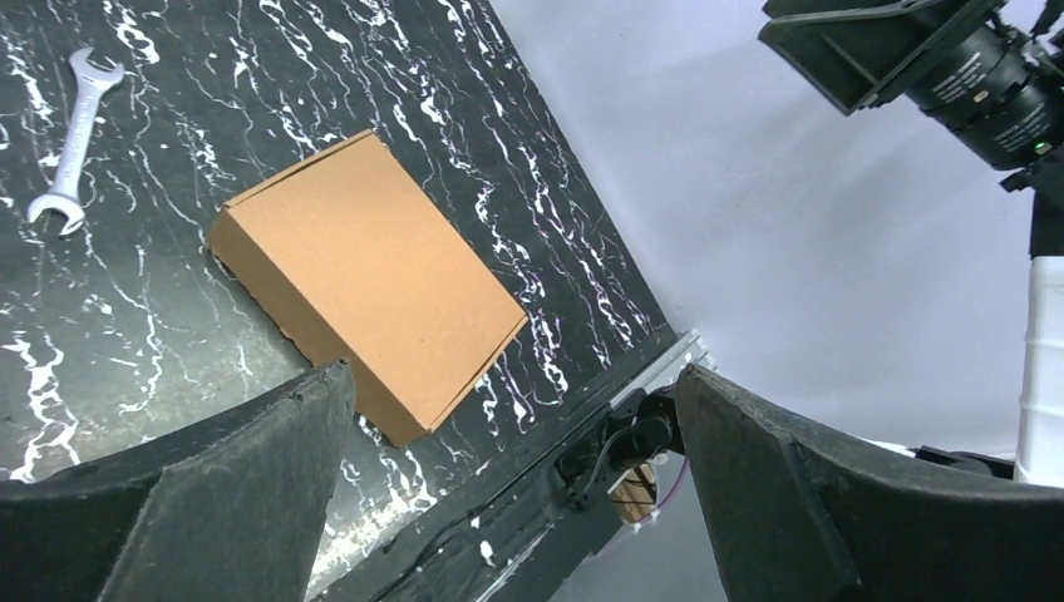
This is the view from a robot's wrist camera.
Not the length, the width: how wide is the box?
26.2 cm
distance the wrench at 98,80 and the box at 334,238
24.3 cm
